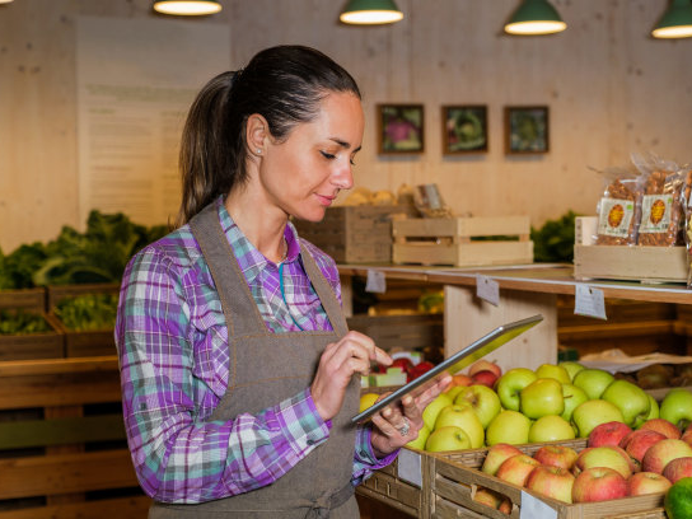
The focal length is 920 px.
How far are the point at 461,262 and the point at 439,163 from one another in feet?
11.9

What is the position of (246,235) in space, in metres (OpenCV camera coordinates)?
(-0.19, -0.04, 1.72)

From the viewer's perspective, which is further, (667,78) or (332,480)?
(667,78)

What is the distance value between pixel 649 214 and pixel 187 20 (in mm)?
4426

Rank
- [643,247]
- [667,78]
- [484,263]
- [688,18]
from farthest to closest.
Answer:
[667,78] → [688,18] → [484,263] → [643,247]

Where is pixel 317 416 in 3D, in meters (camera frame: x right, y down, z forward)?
(-0.05, 0.25, 1.44)

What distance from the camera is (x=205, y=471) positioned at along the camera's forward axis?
142 cm

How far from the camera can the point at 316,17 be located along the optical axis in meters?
6.44

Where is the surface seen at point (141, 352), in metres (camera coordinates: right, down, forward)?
(-0.32, 0.15, 1.45)

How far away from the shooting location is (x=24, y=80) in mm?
5714

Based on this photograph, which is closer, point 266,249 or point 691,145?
point 266,249

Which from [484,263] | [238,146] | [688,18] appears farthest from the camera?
[688,18]

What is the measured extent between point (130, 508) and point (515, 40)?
4727mm

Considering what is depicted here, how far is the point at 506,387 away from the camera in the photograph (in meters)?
2.54

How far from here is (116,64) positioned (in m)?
5.90

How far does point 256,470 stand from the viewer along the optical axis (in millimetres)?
1433

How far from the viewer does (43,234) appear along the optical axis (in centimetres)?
579

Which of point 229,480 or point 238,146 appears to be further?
point 238,146

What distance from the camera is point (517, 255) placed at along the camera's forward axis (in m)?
3.45

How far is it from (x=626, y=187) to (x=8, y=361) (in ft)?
9.07

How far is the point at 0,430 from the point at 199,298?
2.66 meters

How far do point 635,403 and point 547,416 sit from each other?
0.25 metres

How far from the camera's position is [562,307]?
4.90m
